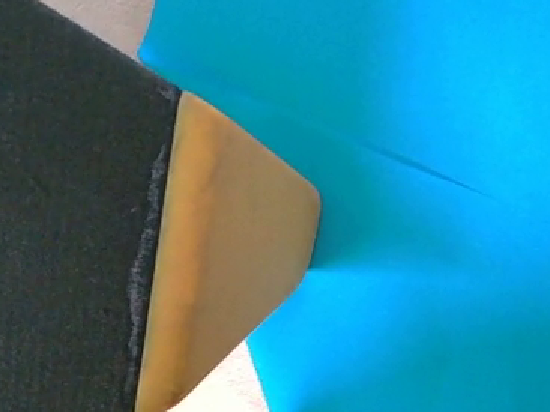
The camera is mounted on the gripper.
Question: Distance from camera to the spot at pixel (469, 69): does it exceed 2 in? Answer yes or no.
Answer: Yes

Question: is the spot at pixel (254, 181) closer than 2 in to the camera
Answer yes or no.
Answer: No

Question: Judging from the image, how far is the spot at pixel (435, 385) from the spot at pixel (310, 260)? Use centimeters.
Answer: Around 3 cm

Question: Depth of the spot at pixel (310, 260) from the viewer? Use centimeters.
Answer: Around 9 cm

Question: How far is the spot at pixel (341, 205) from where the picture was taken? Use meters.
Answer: Around 0.09 m

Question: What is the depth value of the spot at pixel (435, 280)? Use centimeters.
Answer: Around 8 cm

